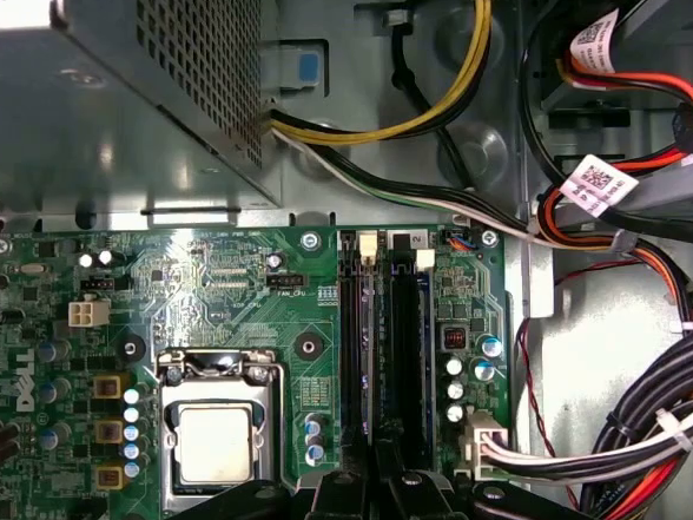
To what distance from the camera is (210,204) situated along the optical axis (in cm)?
18.8

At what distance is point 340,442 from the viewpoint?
0.19m

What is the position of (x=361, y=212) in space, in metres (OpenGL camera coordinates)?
(0.006, 0.020, -0.203)

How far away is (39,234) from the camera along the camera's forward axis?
19.7cm

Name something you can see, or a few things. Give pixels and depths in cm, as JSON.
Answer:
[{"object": "perforated grey power supply", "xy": [142, 92], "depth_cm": 7.4}, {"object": "ram", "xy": [375, 363], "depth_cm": 17.8}, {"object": "green motherboard", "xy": [224, 291], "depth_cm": 19.4}, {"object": "processor socket", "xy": [216, 441], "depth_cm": 18.6}]

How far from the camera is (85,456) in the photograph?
0.632 ft

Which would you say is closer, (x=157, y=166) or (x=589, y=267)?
(x=157, y=166)

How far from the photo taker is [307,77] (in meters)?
0.21

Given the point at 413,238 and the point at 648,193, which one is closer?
the point at 648,193

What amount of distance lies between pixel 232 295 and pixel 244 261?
0.049ft

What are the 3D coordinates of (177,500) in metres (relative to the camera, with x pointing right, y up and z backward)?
(-0.068, -0.097, -0.186)

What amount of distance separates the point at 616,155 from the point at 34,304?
25.4cm

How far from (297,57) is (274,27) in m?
0.02

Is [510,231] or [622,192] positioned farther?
[510,231]

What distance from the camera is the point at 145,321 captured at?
194 millimetres

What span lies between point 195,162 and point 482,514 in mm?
102

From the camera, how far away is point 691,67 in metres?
0.15

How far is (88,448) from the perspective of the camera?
0.19 meters
